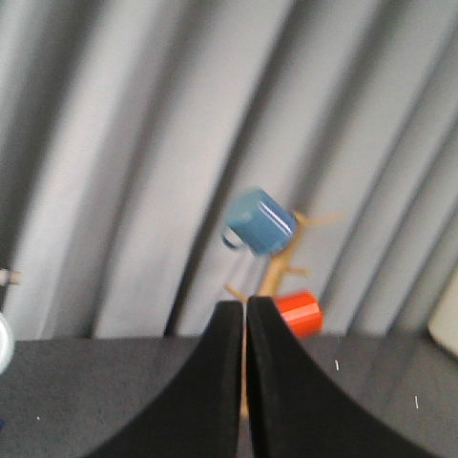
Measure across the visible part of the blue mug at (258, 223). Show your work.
Physical size ≈ 7.3 cm
Endpoints: (243, 244), (275, 202)
Apparent size = √((275 − 243)² + (244 − 202)²) = 53 px
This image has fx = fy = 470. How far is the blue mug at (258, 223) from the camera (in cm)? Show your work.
Distance from the camera = focal length × physical size ÷ apparent size = 470 × 7.3 ÷ 53 = 64.7 cm
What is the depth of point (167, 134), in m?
0.627
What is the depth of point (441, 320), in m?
0.983
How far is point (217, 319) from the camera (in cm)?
9.9
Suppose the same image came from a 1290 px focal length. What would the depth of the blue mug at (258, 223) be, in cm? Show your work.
Distance from the camera = focal length × physical size ÷ apparent size = 1290 × 7.3 ÷ 53 = 177.7 cm
